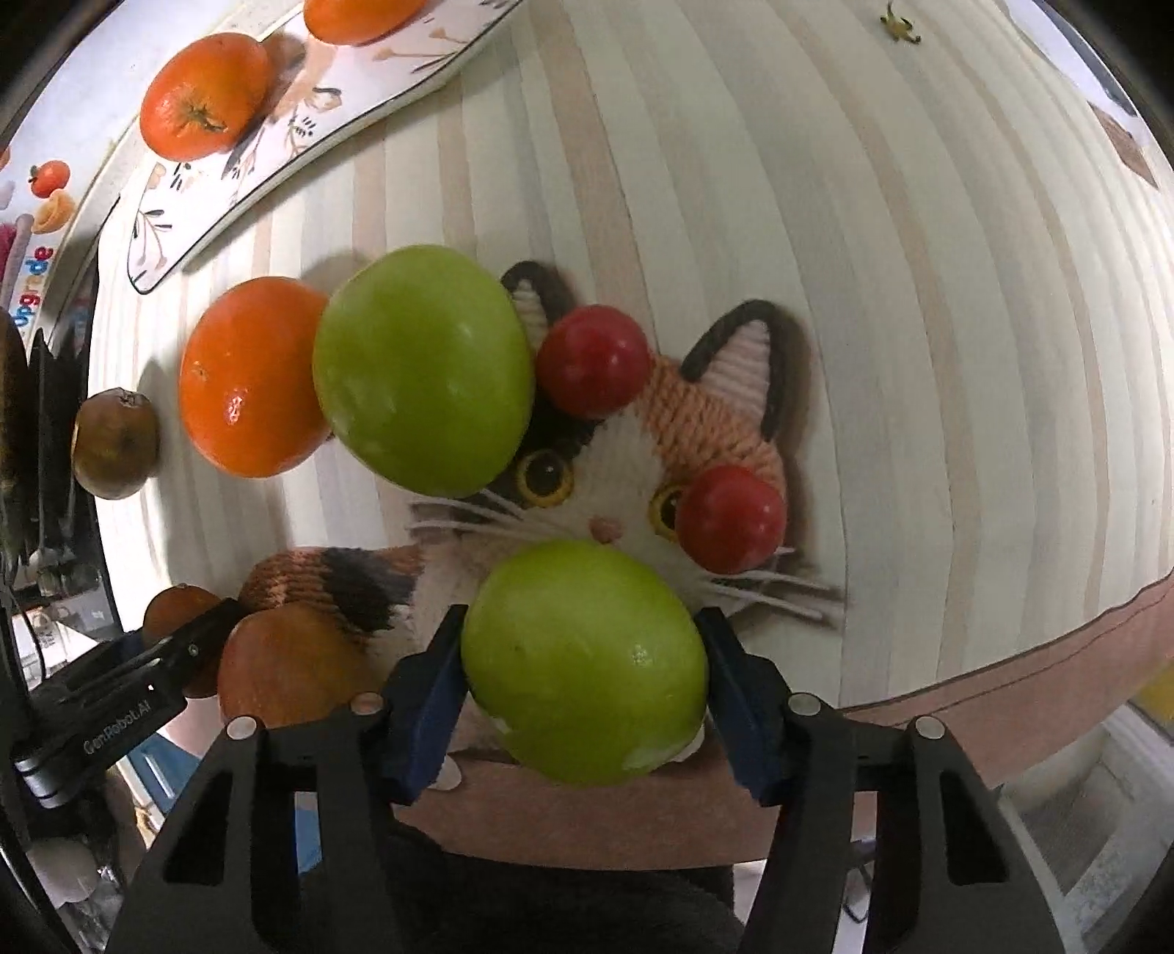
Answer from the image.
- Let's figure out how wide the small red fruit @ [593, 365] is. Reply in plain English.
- Maybe 0.027 m.
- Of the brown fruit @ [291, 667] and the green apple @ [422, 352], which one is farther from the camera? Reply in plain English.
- The brown fruit is further away.
